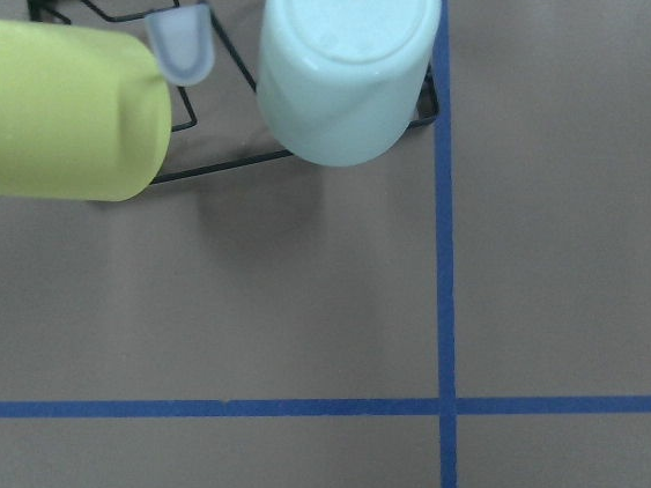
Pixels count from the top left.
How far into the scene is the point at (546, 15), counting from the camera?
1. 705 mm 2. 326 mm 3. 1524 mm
2.
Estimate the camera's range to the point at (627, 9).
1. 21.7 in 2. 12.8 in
2.
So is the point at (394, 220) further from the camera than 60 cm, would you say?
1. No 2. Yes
1.
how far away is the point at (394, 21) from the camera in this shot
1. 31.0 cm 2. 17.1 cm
2.
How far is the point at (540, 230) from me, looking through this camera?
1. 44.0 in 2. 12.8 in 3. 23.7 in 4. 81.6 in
2.
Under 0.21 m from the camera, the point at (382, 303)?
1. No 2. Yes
1.
